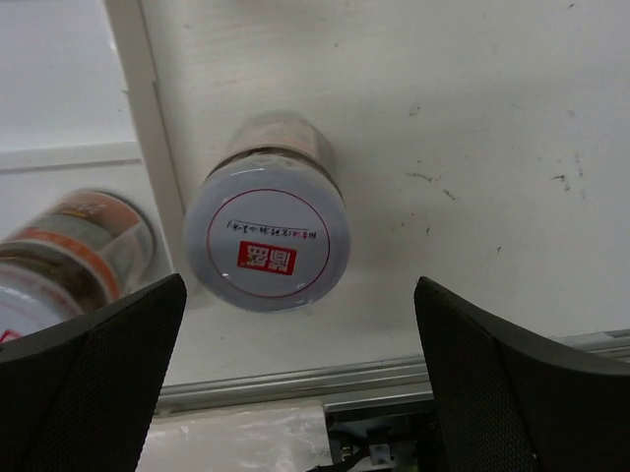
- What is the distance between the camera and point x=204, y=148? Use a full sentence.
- Measured from the camera, point x=204, y=148 is 8.5 in away.
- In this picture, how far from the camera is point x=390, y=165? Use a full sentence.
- The camera sees point x=390, y=165 at a depth of 8.8 in.
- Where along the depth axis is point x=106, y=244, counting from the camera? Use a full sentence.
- In this image, the depth of point x=106, y=244 is roughly 7.1 in.
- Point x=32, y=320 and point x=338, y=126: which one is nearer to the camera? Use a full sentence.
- Of point x=32, y=320 and point x=338, y=126, the camera is closer to point x=32, y=320.
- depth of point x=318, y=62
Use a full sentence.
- The range from the camera to point x=318, y=62 is 7.8 in.
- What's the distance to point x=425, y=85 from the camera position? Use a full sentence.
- From where the picture was taken, point x=425, y=85 is about 8.0 in away.
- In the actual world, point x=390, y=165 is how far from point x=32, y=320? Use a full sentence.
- A straight line from point x=390, y=165 to point x=32, y=320 would be 7.3 in long.
